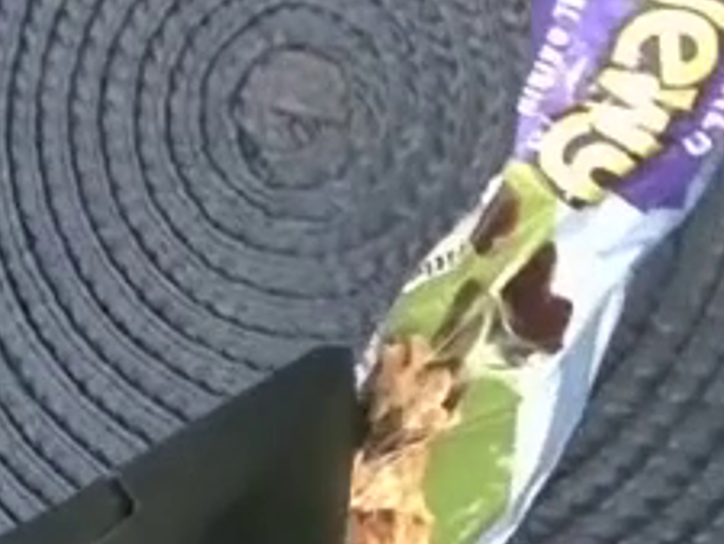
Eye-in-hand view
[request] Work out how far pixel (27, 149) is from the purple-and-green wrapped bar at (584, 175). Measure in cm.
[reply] 9.1 centimetres.
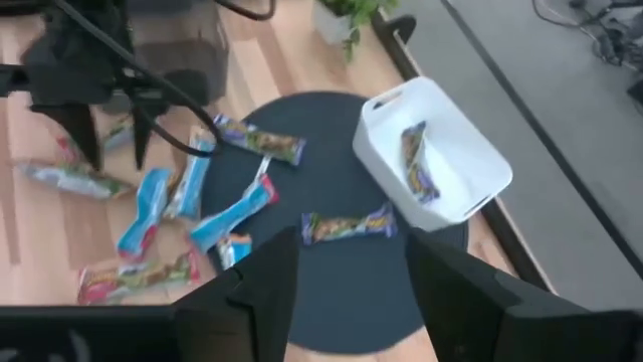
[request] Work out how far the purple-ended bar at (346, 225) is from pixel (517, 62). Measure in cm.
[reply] 223.0 centimetres.
